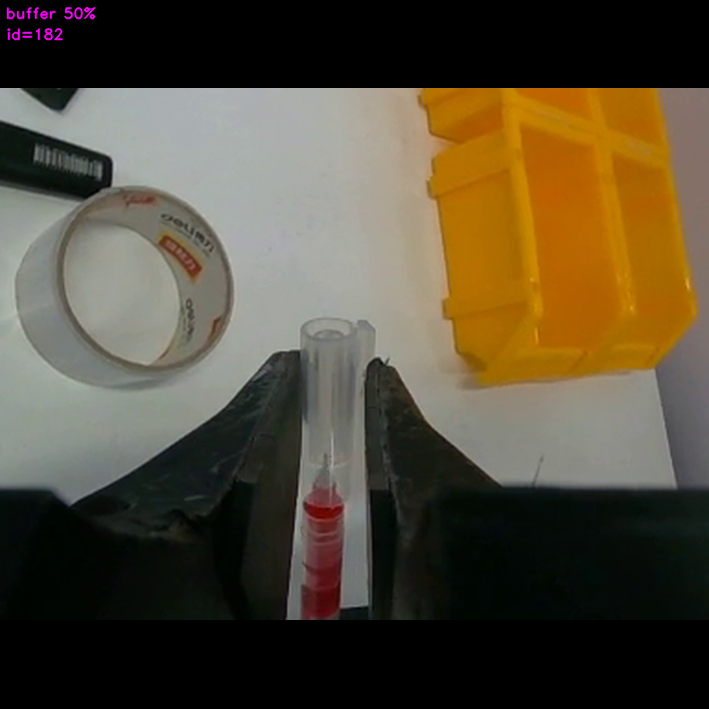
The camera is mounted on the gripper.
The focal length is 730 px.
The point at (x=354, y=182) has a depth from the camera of 0.466m.
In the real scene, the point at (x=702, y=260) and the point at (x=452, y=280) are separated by 0.342m, point to point.
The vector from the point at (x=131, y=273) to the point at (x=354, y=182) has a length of 0.172m.
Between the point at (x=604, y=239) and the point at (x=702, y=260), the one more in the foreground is the point at (x=604, y=239).
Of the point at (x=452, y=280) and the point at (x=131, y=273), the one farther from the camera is the point at (x=452, y=280).
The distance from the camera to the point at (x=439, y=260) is 0.512m.
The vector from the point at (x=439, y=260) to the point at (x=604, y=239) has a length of 0.128m.
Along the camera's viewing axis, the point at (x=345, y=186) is 0.460m out.
